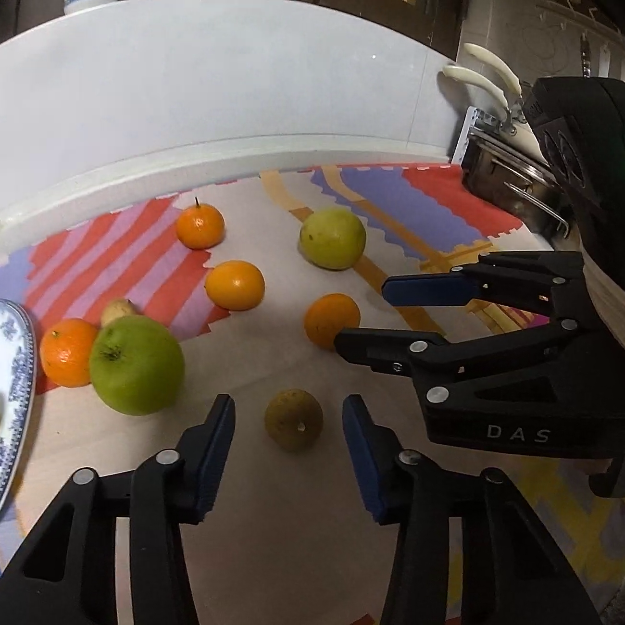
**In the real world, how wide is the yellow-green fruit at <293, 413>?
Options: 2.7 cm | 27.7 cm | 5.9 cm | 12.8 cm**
2.7 cm

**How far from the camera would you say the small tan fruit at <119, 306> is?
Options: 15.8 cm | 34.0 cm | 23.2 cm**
15.8 cm

